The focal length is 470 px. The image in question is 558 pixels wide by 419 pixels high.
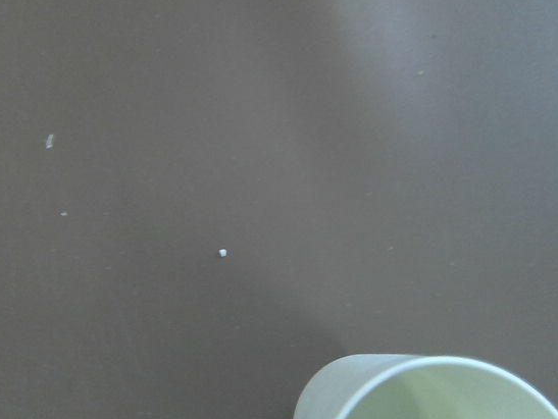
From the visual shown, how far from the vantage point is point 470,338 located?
239mm

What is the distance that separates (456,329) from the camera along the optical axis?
239 mm

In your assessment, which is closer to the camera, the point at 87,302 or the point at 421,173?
the point at 87,302

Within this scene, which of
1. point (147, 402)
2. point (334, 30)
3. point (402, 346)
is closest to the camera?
point (147, 402)

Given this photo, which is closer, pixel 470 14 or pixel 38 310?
pixel 38 310

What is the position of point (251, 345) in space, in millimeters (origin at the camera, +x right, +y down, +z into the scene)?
(-13, 63, 223)

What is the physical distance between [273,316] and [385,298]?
0.06m

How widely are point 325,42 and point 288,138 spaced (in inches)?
2.36

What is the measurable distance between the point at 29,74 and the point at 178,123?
77 millimetres

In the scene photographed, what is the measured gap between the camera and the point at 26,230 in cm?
21.7

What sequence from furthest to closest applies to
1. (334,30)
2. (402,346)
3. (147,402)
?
(334,30), (402,346), (147,402)

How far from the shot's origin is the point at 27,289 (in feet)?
0.70

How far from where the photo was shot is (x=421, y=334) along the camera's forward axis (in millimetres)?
236

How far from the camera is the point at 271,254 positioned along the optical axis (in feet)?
0.76

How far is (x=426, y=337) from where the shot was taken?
0.24 meters

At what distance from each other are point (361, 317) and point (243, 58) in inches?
5.75

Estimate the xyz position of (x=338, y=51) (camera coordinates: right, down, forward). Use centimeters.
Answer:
(3.2, -8.6, 25.9)

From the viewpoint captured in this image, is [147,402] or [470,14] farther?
[470,14]

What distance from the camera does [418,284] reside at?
24.0cm

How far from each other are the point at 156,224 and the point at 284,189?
0.214 feet

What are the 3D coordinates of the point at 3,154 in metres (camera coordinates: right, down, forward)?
(-0.131, -0.026, 0.222)

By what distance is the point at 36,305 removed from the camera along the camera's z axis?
212mm

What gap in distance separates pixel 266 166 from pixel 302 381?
0.345 ft
